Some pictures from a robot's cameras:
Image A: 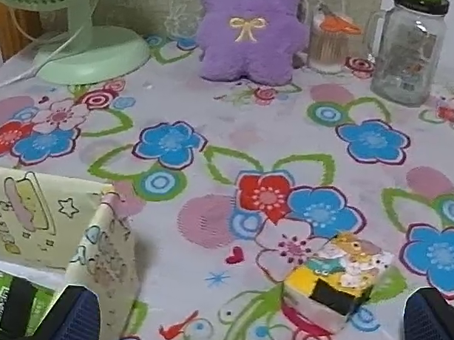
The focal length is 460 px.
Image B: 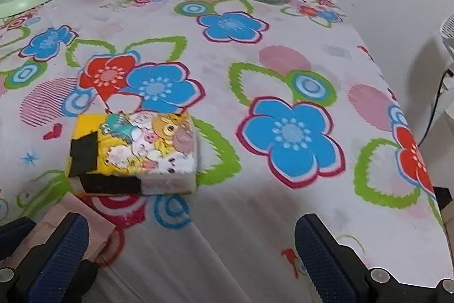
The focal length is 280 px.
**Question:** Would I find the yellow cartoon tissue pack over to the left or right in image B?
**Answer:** left

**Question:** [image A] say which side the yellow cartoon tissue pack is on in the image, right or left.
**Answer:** right

